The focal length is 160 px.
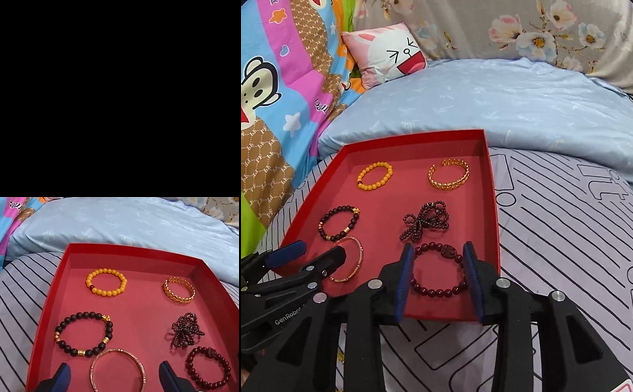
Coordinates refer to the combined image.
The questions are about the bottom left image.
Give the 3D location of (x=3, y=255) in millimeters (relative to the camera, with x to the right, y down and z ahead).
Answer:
(-269, -105, 299)

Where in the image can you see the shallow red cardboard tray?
[48, 318]

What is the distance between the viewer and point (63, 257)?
20.2 cm

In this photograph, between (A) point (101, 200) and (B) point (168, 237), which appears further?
(A) point (101, 200)

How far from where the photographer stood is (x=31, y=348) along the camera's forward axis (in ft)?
0.49

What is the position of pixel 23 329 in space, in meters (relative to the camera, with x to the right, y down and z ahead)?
(-0.117, 0.039, 0.166)

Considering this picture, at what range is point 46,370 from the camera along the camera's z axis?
125 millimetres

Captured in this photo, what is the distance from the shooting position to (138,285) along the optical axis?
0.25 meters

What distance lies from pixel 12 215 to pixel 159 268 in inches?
14.45

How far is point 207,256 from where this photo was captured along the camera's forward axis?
33.4 centimetres

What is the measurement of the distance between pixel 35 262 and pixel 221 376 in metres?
0.35

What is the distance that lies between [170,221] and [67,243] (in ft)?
1.21

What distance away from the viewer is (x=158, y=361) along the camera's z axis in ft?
0.53

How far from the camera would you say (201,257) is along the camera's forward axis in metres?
0.32

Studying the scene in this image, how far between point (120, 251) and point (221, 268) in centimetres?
24.9

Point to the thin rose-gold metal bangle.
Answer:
(118, 377)

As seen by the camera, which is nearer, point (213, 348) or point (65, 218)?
point (213, 348)

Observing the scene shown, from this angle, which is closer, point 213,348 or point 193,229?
point 213,348

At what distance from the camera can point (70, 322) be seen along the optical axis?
182mm
